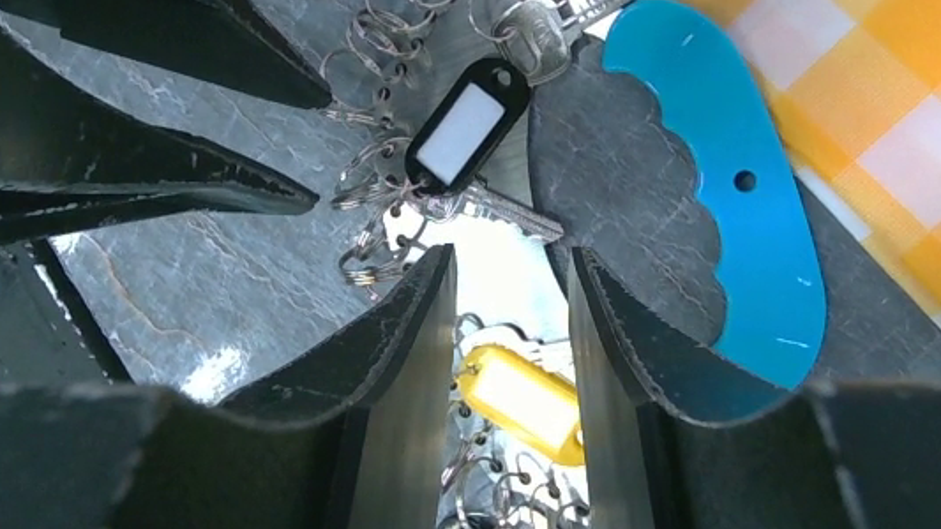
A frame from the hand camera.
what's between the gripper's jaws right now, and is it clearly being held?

a yellow key tag shows between the jaws, but it's not clear whether they're actually gripping it.

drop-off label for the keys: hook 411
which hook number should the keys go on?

the keys should go on hook 411.

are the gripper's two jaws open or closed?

open, with a gap between them

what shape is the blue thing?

it's a curved crescent with a scalloped inner edge and a small round hole.

